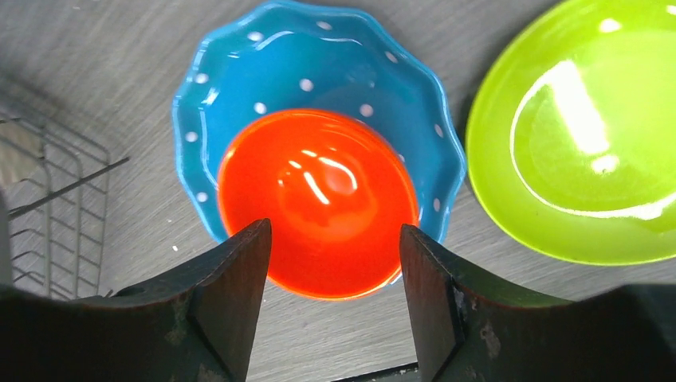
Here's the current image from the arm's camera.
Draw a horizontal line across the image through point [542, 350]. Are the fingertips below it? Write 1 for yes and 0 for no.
0.
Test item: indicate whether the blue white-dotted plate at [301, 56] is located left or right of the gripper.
I'd say left.
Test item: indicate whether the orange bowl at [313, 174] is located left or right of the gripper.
I'd say left.
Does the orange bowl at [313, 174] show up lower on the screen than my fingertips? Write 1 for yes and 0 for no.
0.
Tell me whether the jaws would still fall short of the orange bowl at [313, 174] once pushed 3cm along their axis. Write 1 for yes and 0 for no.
1
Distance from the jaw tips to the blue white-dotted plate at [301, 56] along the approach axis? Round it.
12cm.
